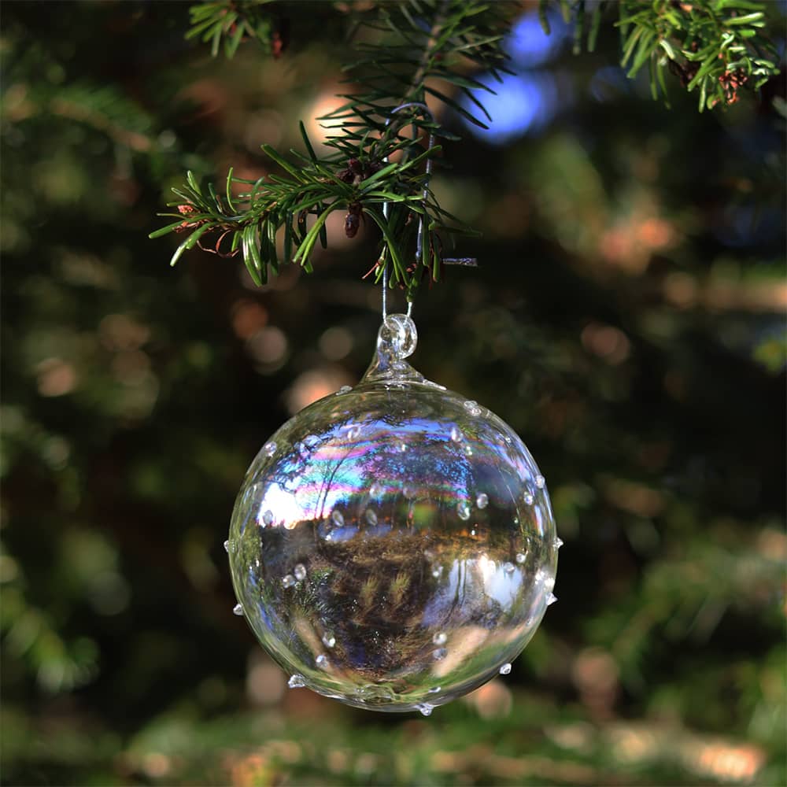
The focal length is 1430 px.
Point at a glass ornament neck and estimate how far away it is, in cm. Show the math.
Location: (394, 352)
Edges: (388, 382), (402, 314)
Size in the image = √((402 - 388)² + (382 - 314)²) = 69 px
Actual size ≈ 1.8 cm
Depth = focal length · actual size / size in the image = 1430 · 1.8 / 69 = 37.3 cm
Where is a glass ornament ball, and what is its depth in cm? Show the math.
Location: (393, 541)
Edges: (389, 707), (399, 314)
Size in the image = √((399 - 389)² + (707 - 314)²) = 393 px
Actual size ≈ 9.3 cm
Depth = focal length · actual size / size in the image = 1430 · 9.3 / 393 = 33.8 cm
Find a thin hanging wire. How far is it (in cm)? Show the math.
Location: (425, 195)
Edges: (384, 319), (420, 102)
Size in the image = √((420 - 384)² + (319 - 102)²) = 220 px
Actual size ≈ 5.5 cm
Depth = focal length · actual size / size in the image = 1430 · 5.5 / 220 = 35.8 cm
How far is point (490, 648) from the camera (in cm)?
34.4
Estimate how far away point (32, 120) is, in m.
0.47
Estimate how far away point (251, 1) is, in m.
0.41
